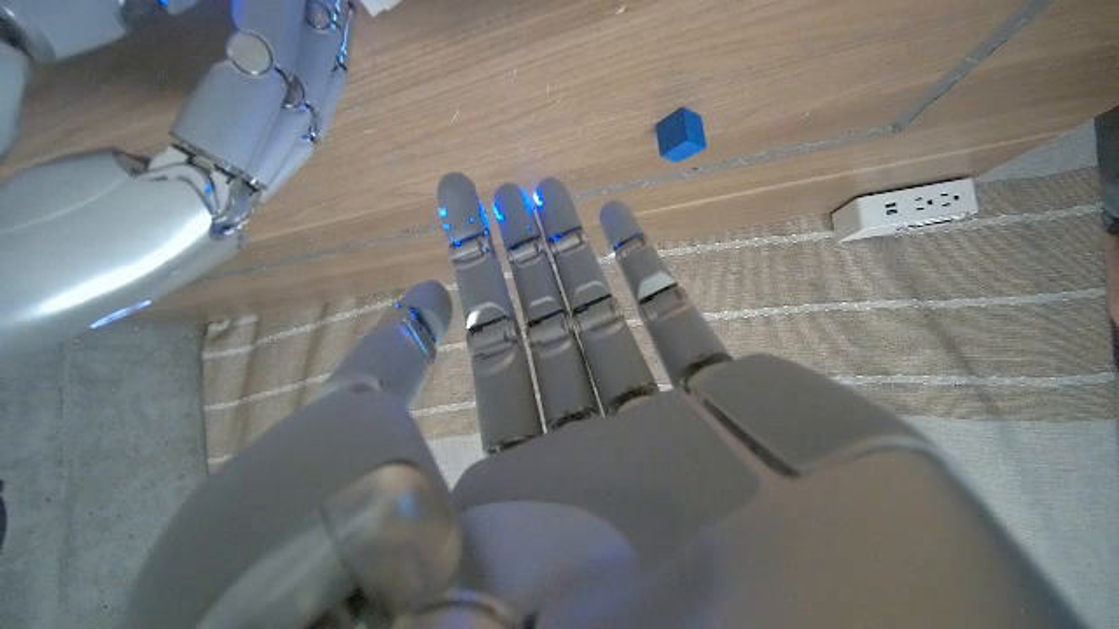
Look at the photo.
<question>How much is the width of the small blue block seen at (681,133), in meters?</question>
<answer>0.034</answer>
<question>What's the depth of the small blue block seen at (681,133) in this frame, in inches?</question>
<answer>11.6</answer>
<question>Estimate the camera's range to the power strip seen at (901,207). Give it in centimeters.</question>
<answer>51.7</answer>
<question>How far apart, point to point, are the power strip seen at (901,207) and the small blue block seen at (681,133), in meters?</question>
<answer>0.428</answer>
